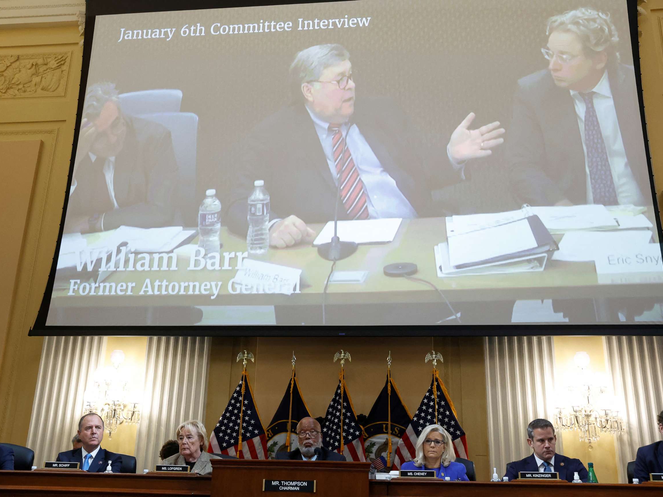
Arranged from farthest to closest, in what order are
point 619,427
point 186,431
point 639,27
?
point 639,27 > point 619,427 > point 186,431

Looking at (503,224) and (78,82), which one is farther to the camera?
(78,82)

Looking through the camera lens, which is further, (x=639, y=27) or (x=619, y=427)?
(x=639, y=27)

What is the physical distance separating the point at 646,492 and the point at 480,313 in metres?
2.45

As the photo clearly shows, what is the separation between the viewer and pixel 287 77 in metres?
6.85

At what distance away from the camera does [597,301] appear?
5672 millimetres

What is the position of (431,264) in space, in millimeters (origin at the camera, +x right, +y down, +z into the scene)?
(863, 138, 5975)

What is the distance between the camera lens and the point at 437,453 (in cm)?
460

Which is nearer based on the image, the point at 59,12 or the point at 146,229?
the point at 146,229

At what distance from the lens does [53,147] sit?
758 cm

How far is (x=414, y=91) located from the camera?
260 inches

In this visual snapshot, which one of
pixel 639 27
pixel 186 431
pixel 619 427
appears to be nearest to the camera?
pixel 186 431

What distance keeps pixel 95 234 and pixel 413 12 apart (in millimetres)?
3780

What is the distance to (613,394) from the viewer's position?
6.06m

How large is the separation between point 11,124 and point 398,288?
16.0 ft

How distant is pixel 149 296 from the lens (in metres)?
6.18

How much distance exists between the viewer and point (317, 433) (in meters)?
5.39

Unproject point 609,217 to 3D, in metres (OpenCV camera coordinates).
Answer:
(2.37, -0.26, 5.93)

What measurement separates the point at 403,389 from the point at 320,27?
3.66m

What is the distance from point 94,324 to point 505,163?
3.97m

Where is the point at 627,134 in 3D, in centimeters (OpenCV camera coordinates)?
(266, -103, 625)

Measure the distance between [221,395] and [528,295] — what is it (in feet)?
9.60

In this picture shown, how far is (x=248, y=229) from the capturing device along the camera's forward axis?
20.7 feet
